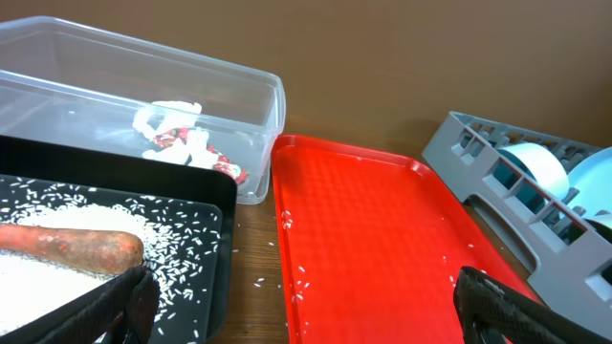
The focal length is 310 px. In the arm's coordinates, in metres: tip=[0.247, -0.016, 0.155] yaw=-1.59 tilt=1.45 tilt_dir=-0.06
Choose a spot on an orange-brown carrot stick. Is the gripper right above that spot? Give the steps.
Orange-brown carrot stick: at (98, 251)
Where the gripper would land: below the image
Error right in the image ≈ -0.120 m
Error up in the image ≈ 0.098 m
Image right, in the arm's axes = (cos(yaw), sin(yaw)) = (cos(-1.59), sin(-1.59)) = (-0.019, -1.000)
Image up, in the arm's axes = (-sin(yaw), cos(yaw)) = (1.000, -0.019)
Move = error right × image right + error up × image up = -0.120 × (-0.019, -1.000) + 0.098 × (1.000, -0.019) = (0.100, 0.118) m
Goal = tip + move = (0.247, -0.016) + (0.100, 0.118) = (0.347, 0.102) m
Length of the move = √(0.100² + 0.118²) = 0.155 m
Lined up (within 0.02 m)? 0.155 ≥ 0.02, so no
